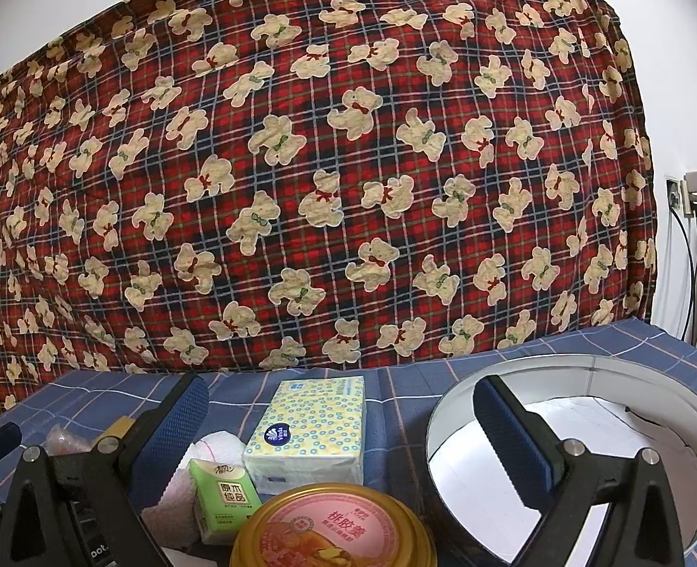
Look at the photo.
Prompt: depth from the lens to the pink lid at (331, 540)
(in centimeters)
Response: 13.3

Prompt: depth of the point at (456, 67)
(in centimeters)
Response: 38.3

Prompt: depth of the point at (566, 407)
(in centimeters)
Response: 27.0

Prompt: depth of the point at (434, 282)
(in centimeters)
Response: 45.9

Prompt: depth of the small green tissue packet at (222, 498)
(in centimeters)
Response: 17.5

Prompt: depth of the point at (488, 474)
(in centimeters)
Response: 21.7

